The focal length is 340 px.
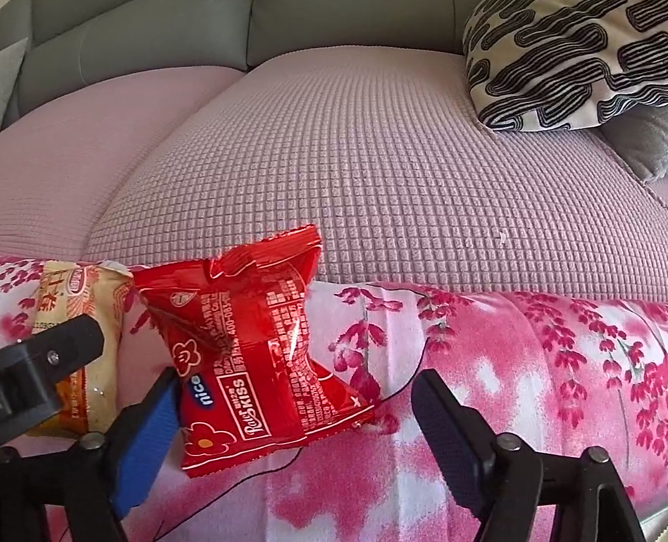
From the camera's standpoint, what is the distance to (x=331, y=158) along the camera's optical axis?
23.6 centimetres

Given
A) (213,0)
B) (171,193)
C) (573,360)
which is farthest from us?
(213,0)

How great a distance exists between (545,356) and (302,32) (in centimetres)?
66.5

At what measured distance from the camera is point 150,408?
80mm

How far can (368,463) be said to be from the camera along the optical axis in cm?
11.0

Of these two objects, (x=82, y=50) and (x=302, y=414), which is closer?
(x=302, y=414)

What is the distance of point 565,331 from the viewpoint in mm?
141

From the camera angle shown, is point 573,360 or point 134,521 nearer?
point 134,521

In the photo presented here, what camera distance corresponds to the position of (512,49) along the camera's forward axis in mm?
236

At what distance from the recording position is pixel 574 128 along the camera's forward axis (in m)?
0.24

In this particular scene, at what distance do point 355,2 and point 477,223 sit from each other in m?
0.56

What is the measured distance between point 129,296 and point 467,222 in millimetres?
196

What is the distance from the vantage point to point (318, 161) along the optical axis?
0.774 ft

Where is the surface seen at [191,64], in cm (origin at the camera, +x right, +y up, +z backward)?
(-28.5, 43.9, -58.1)

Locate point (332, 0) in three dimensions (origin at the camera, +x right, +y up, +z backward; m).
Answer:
(0.013, 0.513, -0.503)

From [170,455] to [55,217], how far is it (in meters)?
0.29

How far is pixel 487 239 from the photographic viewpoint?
19.0cm

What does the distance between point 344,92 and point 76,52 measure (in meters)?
0.76

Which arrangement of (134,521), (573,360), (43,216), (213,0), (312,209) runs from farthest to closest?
(213,0)
(43,216)
(312,209)
(573,360)
(134,521)

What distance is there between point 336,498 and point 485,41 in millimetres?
387

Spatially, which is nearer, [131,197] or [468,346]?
[468,346]

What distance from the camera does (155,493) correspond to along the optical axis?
3.86 inches

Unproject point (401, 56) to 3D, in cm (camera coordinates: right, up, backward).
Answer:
(11.2, 33.2, -45.3)
